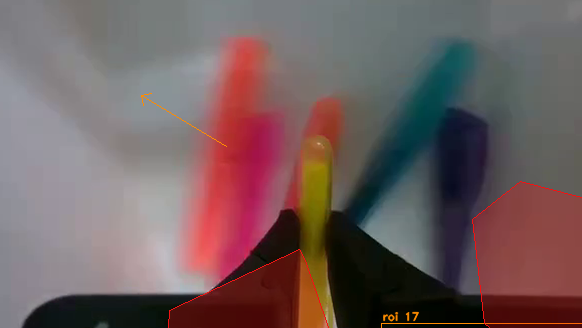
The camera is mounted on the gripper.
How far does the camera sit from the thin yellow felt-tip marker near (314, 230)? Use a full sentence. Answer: The distance between the lens and the thin yellow felt-tip marker near (314, 230) is 4.0 in.
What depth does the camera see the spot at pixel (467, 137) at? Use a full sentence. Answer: The camera is separated from the spot at pixel (467, 137) by 4.3 in.
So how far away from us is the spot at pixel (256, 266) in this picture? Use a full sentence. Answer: The estimated depth of the spot at pixel (256, 266) from the camera is 2.6 in.
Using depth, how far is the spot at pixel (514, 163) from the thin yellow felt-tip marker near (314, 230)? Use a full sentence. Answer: The thin yellow felt-tip marker near (314, 230) lies at a distance from the spot at pixel (514, 163) of about 2.9 in.
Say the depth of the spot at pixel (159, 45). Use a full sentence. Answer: The image puts the spot at pixel (159, 45) at a depth of 4.1 in.
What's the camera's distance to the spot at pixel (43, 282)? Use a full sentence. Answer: The z-distance from the camera to the spot at pixel (43, 282) is 5.6 in.
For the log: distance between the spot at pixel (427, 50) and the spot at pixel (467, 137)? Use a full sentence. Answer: Taking depth into account, the spot at pixel (427, 50) and the spot at pixel (467, 137) are 1.3 in apart.
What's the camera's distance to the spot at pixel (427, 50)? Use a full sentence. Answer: The spot at pixel (427, 50) is at a depth of 4.0 in.
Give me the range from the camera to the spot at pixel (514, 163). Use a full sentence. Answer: The distance between the lens and the spot at pixel (514, 163) is 4.4 in.
